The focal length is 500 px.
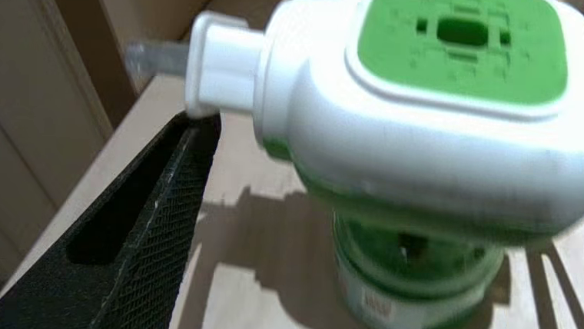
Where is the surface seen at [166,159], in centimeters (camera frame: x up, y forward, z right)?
(0.1, 10.7, -2.5)

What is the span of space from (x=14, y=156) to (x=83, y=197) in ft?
1.843

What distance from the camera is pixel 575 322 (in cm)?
13.2

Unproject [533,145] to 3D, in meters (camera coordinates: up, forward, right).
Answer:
(0.003, 0.070, 0.036)

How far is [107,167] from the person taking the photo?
17.9 centimetres

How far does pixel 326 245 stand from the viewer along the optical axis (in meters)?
0.156

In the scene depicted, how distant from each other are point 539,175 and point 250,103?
2.00 inches

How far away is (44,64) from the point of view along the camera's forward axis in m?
0.519

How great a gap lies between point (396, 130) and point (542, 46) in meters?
0.031

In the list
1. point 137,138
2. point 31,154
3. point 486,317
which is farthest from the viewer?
point 31,154

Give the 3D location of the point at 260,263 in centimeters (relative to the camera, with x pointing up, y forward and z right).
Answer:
(-2.9, 15.3, -0.9)

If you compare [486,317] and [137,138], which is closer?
[486,317]

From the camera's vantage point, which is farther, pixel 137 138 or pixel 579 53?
pixel 137 138

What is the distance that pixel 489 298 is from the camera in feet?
0.456

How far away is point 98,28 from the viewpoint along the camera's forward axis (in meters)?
0.183

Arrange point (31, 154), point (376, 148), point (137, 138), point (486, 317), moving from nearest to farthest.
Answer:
1. point (376, 148)
2. point (486, 317)
3. point (137, 138)
4. point (31, 154)

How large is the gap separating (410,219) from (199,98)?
44mm

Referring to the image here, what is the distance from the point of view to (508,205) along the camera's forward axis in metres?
0.073

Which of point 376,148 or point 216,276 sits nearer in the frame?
point 376,148

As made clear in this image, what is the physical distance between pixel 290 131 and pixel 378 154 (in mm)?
17

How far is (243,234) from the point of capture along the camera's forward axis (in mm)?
160

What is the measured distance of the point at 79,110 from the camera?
0.563 metres
